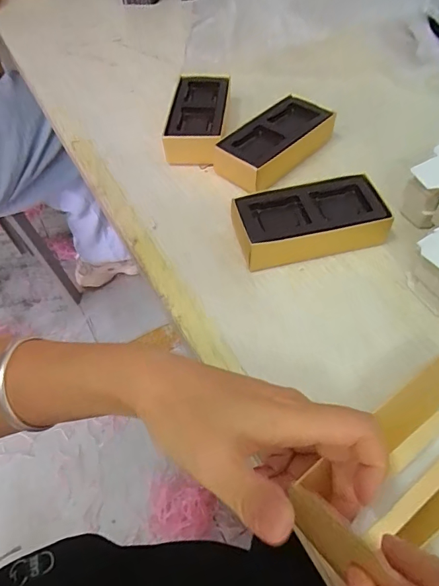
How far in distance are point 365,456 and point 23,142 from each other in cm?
80.8

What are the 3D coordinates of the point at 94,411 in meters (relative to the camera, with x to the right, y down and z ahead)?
(-0.069, 0.065, 0.242)

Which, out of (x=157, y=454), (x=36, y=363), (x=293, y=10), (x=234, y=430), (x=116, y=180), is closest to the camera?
(x=234, y=430)

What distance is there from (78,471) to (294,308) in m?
0.849

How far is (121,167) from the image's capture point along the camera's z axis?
1.409ft

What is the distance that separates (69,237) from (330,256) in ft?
3.770

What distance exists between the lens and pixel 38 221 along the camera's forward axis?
4.586 feet

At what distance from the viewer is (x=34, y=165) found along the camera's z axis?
81.6 centimetres

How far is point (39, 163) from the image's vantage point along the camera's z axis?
812 mm

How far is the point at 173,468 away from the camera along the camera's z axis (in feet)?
3.191

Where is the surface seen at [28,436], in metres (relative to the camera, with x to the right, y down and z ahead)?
(-0.424, 0.317, 0.971)

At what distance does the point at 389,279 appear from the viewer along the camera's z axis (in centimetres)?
33.8

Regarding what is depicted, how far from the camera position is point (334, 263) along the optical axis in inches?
13.79

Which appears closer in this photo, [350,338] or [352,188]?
[350,338]

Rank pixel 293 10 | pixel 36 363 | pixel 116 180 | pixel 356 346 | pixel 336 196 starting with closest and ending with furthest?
pixel 36 363 → pixel 356 346 → pixel 336 196 → pixel 116 180 → pixel 293 10

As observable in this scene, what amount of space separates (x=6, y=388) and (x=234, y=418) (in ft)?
0.450

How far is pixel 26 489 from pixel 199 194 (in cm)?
87.9

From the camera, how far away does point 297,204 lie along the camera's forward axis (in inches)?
13.86

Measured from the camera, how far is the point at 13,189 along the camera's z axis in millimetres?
816

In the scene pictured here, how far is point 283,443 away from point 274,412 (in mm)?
14

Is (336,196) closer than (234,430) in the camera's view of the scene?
No

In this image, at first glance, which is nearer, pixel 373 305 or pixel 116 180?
pixel 373 305

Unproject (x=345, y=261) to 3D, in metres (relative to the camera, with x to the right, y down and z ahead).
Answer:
(0.101, -0.025, 0.351)
